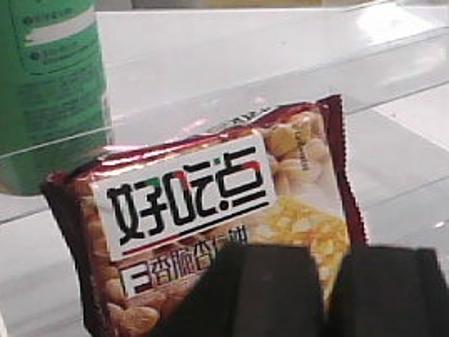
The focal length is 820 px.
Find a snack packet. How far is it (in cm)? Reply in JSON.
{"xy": [146, 214], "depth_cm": 34.2}
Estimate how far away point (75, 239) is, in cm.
33.5
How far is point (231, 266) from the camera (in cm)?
10.6
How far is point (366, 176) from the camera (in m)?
0.59
